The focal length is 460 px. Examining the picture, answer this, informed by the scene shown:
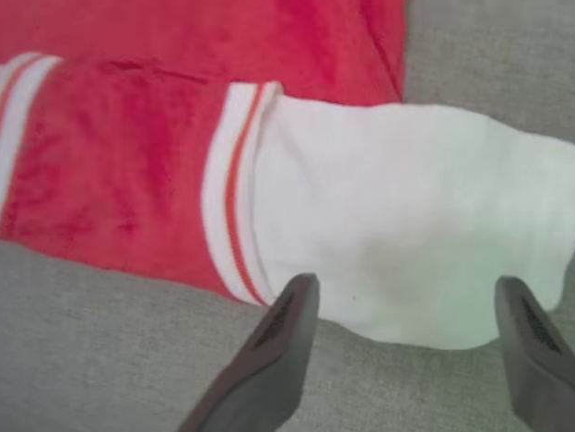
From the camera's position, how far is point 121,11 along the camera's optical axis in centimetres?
19.5

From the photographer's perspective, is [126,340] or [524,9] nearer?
[524,9]

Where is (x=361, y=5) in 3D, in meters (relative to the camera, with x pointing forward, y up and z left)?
(0.159, 0.075, -0.026)

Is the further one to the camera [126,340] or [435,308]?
[126,340]

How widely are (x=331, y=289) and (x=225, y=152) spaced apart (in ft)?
0.178

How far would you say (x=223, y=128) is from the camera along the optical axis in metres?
0.155

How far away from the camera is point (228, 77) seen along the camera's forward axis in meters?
0.171

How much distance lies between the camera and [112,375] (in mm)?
198

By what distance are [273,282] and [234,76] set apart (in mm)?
76

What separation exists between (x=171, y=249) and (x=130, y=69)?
0.069 meters

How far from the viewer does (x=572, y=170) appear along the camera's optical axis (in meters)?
0.123

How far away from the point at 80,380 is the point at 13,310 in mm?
42

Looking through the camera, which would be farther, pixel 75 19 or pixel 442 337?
pixel 75 19

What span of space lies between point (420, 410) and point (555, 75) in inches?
5.03

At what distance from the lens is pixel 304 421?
0.557 feet

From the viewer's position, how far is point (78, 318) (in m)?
0.203

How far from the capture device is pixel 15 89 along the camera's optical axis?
18.6 centimetres

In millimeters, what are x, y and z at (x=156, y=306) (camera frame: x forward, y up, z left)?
(191, -35, 49)

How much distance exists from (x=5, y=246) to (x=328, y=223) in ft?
0.485

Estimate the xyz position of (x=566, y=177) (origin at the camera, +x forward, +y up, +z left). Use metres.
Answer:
(0.123, 0.012, -0.084)

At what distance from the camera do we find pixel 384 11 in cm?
15.9
